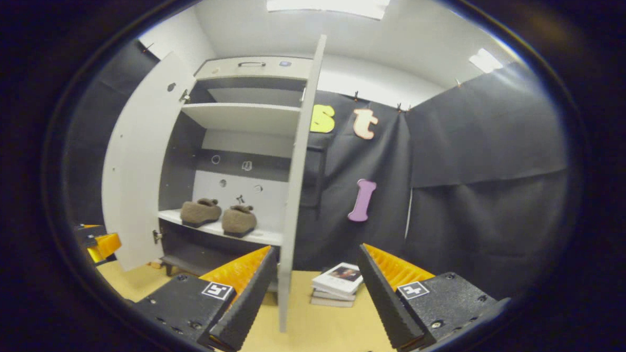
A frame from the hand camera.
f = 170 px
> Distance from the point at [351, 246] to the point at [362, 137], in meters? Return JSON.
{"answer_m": 0.791}
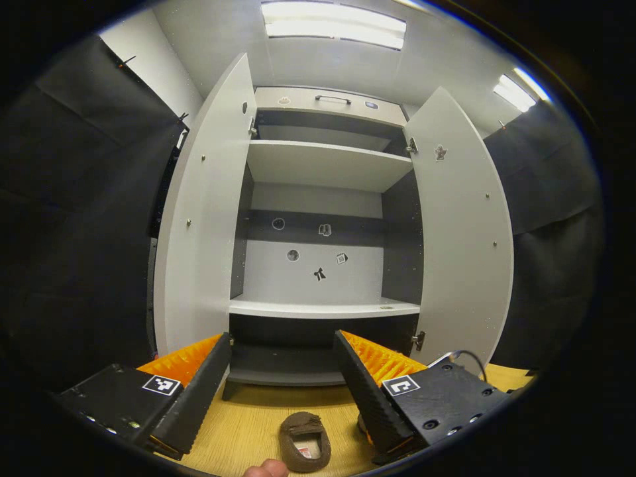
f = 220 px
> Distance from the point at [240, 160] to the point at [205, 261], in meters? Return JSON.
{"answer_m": 0.274}
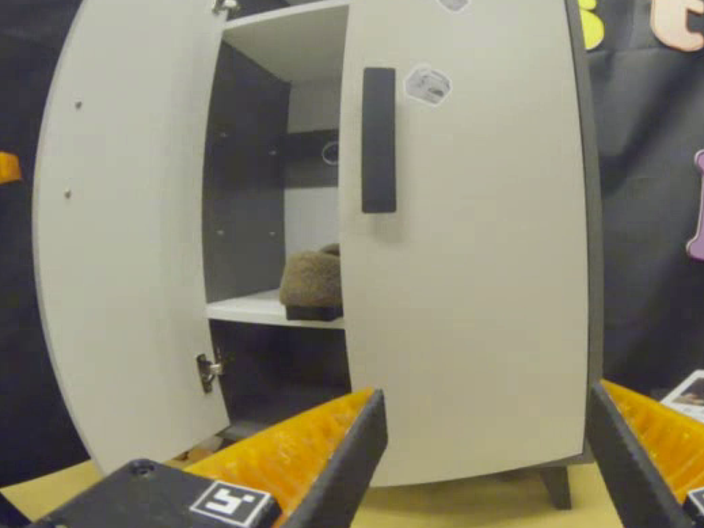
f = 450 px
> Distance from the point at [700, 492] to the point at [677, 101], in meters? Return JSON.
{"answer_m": 1.067}
